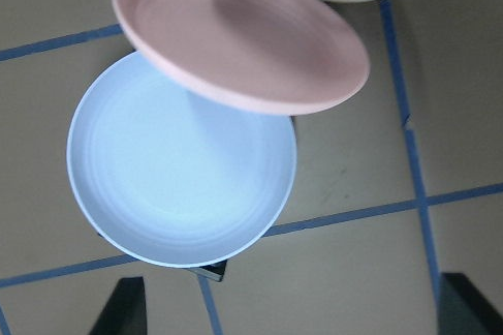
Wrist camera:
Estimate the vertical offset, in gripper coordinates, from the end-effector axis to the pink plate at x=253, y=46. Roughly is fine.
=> up by 3 inches
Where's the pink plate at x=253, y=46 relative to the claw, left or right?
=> left
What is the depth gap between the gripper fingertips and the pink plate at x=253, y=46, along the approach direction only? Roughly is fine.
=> 9 inches
